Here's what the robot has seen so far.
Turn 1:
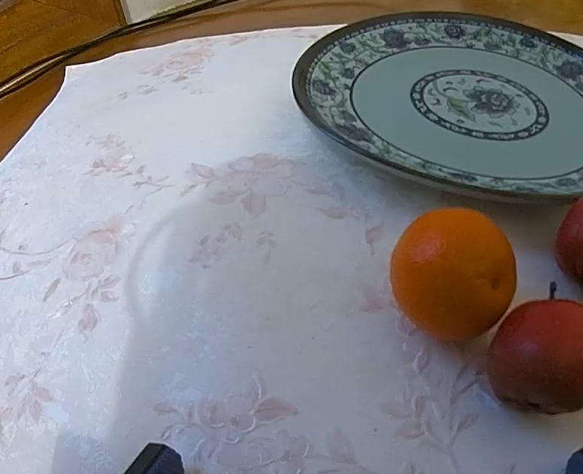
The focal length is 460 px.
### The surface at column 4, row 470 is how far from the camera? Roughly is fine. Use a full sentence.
The surface at column 4, row 470 sits 11 cm from the camera.

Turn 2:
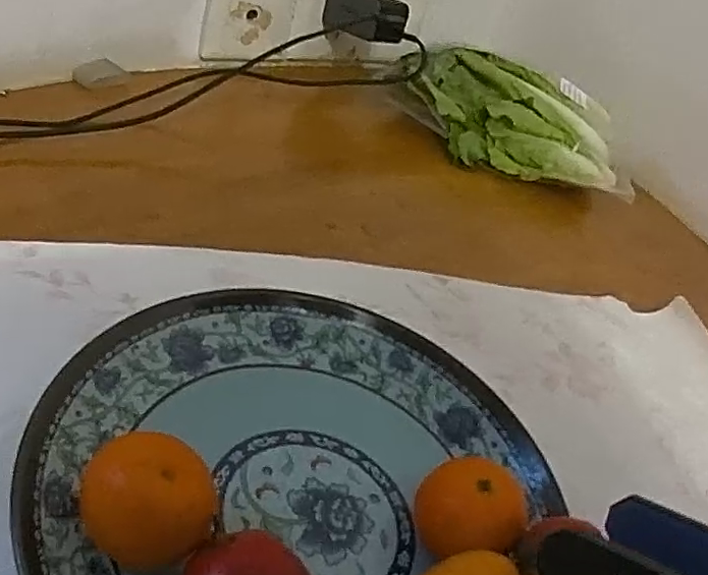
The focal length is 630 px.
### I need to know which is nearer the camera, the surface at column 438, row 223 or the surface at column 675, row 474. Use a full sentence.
Of the surface at column 438, row 223 and the surface at column 675, row 474, the camera is closer to the surface at column 675, row 474.

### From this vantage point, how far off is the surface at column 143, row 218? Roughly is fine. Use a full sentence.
The estimated depth of the surface at column 143, row 218 from the camera is 30 cm.

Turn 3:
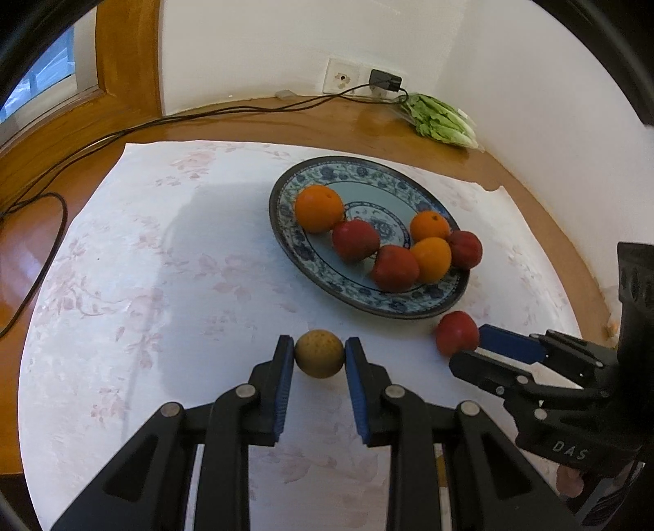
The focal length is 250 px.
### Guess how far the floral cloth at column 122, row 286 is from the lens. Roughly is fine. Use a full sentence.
The image puts the floral cloth at column 122, row 286 at a depth of 13 cm.

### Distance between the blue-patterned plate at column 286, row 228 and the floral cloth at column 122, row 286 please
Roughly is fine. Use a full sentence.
The real-world distance between the blue-patterned plate at column 286, row 228 and the floral cloth at column 122, row 286 is approximately 12 cm.

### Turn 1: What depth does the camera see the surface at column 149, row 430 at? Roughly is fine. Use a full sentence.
Relative to the camera, the surface at column 149, row 430 sits at a depth of 12 cm.

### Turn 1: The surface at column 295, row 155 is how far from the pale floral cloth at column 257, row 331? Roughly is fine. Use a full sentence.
The pale floral cloth at column 257, row 331 and the surface at column 295, row 155 sit about 9 cm from each other.

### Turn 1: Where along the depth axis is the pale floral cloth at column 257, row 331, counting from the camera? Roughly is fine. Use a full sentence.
The depth of the pale floral cloth at column 257, row 331 is 13 cm.

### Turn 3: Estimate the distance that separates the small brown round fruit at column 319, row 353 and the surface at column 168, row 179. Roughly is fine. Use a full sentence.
Between the small brown round fruit at column 319, row 353 and the surface at column 168, row 179, the distance is 21 cm.

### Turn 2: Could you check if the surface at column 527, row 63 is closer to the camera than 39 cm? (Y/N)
N

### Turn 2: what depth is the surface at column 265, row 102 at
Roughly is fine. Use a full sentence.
The z-distance from the camera to the surface at column 265, row 102 is 47 cm.

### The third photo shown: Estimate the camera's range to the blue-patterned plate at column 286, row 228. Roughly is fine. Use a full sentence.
The z-distance from the camera to the blue-patterned plate at column 286, row 228 is 17 cm.

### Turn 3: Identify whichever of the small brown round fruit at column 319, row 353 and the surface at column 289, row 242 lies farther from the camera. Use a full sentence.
Of the pair the small brown round fruit at column 319, row 353 and the surface at column 289, row 242, the one farther out is the surface at column 289, row 242.

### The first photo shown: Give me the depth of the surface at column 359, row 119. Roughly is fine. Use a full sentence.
The z-distance from the camera to the surface at column 359, row 119 is 20 cm.

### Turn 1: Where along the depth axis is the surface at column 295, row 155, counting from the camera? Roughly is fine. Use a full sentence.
The surface at column 295, row 155 has a depth from the camera of 19 cm.

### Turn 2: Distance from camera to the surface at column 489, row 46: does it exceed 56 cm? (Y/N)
Y

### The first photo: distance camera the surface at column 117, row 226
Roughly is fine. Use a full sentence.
Judging by eye, the surface at column 117, row 226 is 18 cm from the camera.

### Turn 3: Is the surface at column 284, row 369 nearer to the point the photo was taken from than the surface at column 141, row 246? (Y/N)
Y

